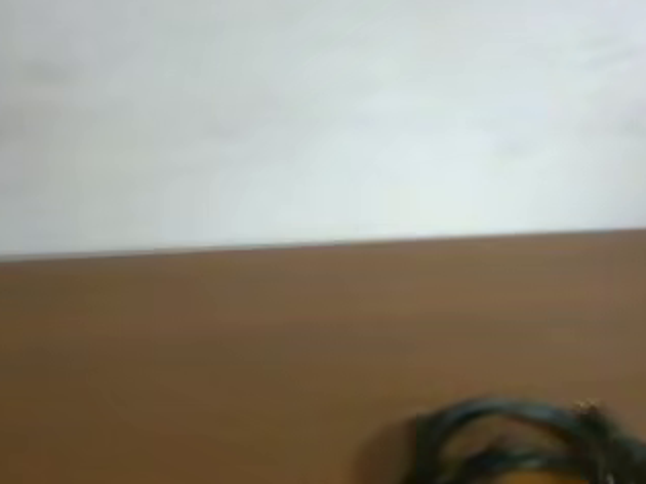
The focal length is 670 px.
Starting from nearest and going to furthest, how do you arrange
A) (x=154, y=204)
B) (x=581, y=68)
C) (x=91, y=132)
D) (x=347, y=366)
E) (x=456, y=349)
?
(x=347, y=366), (x=456, y=349), (x=91, y=132), (x=154, y=204), (x=581, y=68)

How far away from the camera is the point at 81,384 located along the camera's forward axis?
422mm

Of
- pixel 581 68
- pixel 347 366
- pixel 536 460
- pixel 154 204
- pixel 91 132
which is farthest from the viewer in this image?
pixel 581 68

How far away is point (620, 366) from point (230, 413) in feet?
0.94

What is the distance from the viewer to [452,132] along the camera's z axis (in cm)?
66.5

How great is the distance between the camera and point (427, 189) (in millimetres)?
686

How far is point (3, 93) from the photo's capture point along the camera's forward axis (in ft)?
1.80

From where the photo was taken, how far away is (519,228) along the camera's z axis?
73.2 cm

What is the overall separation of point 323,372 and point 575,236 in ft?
1.25

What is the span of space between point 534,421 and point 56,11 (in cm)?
47.7

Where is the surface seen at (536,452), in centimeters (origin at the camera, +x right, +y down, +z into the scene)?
(12.6, 12.5, 40.4)

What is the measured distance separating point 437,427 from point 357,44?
0.35 m

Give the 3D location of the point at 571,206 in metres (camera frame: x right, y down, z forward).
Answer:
(0.269, -0.039, 0.737)

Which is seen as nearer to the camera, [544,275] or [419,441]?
[419,441]

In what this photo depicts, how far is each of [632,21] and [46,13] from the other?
21.61 inches

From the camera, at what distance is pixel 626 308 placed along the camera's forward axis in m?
0.58

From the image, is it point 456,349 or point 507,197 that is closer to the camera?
point 456,349

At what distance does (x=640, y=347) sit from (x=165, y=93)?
0.44 metres

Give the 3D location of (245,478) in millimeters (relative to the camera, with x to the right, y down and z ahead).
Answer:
(-43, 129, 365)

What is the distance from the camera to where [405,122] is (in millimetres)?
648

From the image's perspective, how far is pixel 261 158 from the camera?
62.9cm

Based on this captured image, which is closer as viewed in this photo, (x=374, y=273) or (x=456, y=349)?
(x=456, y=349)

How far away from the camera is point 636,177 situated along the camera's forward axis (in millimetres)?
743
